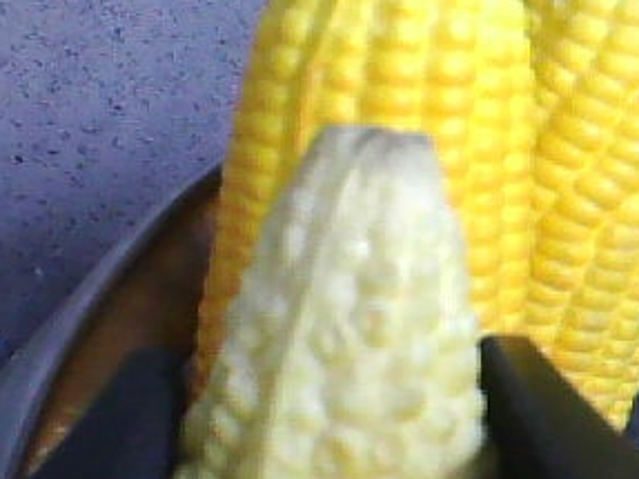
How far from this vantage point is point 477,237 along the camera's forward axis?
148 millimetres

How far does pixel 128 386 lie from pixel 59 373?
0.150ft

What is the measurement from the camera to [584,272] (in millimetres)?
185

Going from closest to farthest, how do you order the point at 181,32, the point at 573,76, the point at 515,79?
the point at 515,79
the point at 573,76
the point at 181,32

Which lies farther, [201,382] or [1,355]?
[1,355]

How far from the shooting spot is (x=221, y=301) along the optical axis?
0.152m

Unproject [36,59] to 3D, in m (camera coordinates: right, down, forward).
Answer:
(-0.093, -0.059, 0.362)

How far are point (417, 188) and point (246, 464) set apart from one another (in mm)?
28

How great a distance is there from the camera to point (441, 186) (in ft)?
0.328

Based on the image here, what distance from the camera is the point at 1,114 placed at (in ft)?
1.123

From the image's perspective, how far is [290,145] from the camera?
0.462ft

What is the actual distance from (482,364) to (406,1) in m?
0.049

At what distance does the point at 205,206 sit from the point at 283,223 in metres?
0.071

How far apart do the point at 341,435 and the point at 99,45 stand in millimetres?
306

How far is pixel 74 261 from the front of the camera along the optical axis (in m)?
0.326

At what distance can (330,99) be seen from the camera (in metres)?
0.139

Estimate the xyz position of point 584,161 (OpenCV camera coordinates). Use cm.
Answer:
(4.2, -1.2, 17.5)

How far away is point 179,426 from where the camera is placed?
10.7 centimetres

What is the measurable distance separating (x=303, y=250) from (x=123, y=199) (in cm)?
26.0

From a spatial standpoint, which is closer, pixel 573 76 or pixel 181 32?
pixel 573 76

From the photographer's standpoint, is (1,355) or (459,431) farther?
(1,355)

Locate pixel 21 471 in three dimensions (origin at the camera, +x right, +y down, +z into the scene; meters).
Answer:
(-0.036, 0.028, 0.139)

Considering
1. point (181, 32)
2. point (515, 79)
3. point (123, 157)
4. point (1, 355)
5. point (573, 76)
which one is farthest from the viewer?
point (181, 32)
